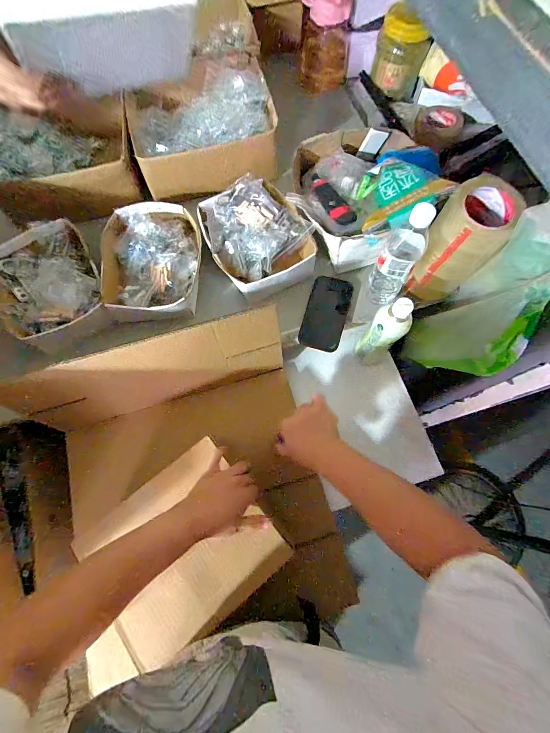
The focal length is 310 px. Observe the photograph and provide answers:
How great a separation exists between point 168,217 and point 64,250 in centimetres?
22.9

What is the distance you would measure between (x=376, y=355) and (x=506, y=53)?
1.609ft

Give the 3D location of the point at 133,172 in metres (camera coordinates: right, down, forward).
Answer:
(-0.308, -0.420, 0.674)

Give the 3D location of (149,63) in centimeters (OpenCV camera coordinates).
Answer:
(-20.0, -48.1, 49.3)

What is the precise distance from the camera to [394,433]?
651 millimetres

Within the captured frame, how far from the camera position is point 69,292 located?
634 mm

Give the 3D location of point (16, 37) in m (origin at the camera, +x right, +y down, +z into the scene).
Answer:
(-0.329, -0.420, 0.395)

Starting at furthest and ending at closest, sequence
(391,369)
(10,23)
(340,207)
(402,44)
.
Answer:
1. (402,44)
2. (391,369)
3. (340,207)
4. (10,23)

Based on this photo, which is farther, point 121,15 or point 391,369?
point 391,369

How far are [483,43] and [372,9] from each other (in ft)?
1.700

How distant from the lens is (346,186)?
65.7cm

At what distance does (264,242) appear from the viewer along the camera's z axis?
64.2 centimetres

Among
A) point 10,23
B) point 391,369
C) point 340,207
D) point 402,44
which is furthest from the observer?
point 402,44

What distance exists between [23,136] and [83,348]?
0.495m

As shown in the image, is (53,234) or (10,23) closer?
(10,23)

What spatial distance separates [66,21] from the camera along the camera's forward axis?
41.2 centimetres

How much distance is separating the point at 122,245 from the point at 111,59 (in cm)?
28.4

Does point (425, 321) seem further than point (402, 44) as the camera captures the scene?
No

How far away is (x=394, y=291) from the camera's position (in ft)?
2.038

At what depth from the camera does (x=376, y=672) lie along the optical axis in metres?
0.249

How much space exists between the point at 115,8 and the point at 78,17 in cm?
5.1

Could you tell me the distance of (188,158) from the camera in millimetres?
657

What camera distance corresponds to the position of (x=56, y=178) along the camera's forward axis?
0.619m
